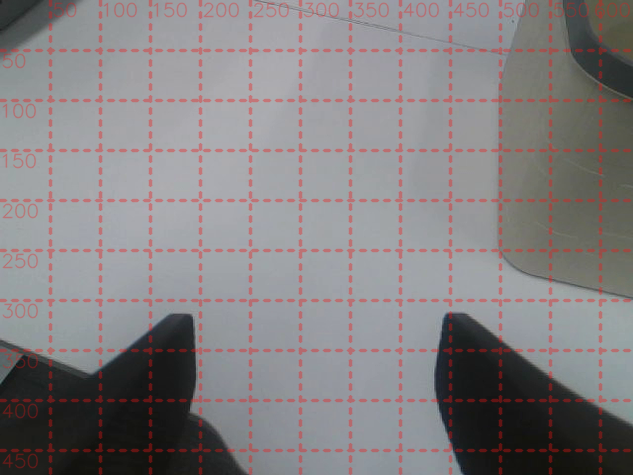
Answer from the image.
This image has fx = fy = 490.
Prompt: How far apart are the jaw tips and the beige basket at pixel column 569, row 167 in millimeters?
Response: 286 millimeters in a straight line.

